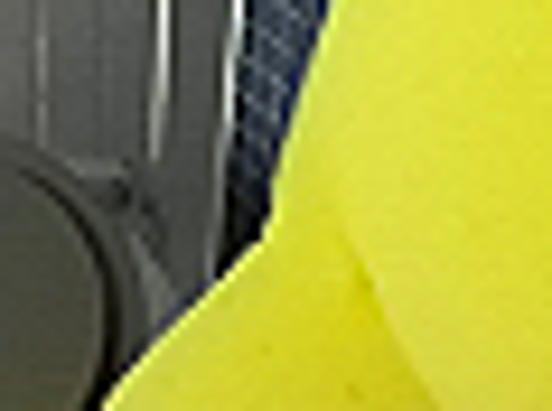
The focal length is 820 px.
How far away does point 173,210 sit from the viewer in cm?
132.3

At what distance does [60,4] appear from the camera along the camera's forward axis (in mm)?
1061

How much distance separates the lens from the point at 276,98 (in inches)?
45.03

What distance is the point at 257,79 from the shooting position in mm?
1182

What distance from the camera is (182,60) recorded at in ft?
3.895

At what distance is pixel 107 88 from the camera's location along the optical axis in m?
1.156

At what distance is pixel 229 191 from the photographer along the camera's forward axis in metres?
1.324

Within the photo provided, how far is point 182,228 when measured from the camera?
135.0cm

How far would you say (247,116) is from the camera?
1.226 m
